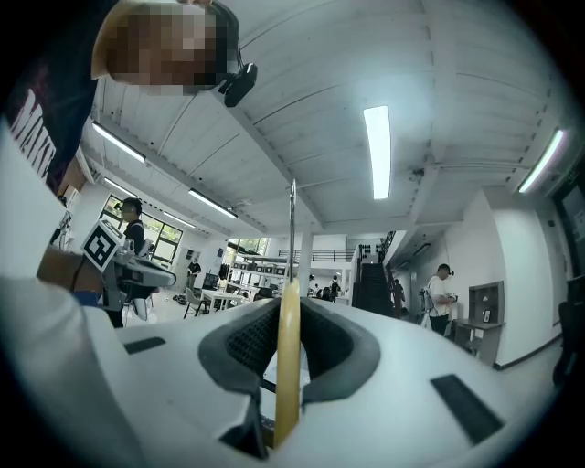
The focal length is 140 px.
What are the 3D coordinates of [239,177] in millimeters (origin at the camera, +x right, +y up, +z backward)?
(-923, 946, -2245)

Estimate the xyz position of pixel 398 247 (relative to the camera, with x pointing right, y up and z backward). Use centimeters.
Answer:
(303.9, -44.8, -334.9)

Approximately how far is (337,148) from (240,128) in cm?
112.9

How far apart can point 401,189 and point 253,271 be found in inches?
140.95

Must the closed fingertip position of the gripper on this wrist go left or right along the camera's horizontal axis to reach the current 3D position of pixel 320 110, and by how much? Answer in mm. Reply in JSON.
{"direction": "right", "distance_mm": 283}

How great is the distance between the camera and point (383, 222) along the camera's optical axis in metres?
2.64

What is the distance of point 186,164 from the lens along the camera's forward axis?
197.1cm

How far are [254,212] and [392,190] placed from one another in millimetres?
3003

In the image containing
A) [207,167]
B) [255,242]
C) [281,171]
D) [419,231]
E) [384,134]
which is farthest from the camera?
[255,242]

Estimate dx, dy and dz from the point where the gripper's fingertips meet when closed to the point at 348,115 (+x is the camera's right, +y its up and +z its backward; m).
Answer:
(0.568, 1.211, -0.971)

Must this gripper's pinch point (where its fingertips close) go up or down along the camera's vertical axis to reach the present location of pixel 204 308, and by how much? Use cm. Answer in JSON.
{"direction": "down", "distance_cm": 153.3}

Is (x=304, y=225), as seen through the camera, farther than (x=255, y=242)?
No

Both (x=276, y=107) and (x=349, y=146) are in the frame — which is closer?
(x=276, y=107)

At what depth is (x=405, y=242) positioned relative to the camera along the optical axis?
118.31 inches

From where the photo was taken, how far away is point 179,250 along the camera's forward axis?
15.290 ft

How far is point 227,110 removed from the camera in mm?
1007

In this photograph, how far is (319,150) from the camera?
1549mm

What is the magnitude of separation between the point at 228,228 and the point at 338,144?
455.7 cm

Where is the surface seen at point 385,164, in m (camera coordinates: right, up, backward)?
(0.906, 0.660, -1.118)

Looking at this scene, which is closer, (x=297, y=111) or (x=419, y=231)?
(x=297, y=111)

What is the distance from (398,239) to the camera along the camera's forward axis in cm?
320.7

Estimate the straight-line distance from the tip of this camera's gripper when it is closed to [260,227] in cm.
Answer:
404.2

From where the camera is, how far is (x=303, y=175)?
2002mm

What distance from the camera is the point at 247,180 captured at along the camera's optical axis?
7.569ft

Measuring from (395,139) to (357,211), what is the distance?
5.397 feet

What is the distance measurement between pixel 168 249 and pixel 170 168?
4202mm

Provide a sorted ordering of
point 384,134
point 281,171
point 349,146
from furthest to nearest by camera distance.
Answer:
point 281,171 > point 349,146 > point 384,134
